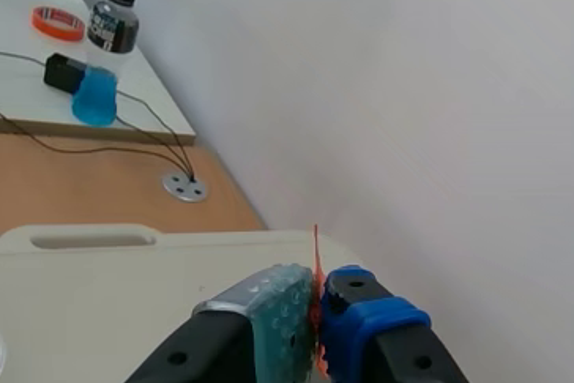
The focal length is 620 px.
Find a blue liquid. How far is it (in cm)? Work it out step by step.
Position in the image: (93, 104)
Edges: (93, 68), (93, 125)
Apparent size = 125 - 68 = 57 px
Physical size ≈ 8.9 cm
Distance from the camera = focal length · physical size / apparent size = 620 · 8.9 / 57 = 96.8 cm
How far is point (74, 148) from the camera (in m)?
0.953
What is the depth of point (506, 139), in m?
0.698
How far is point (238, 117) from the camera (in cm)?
107.1
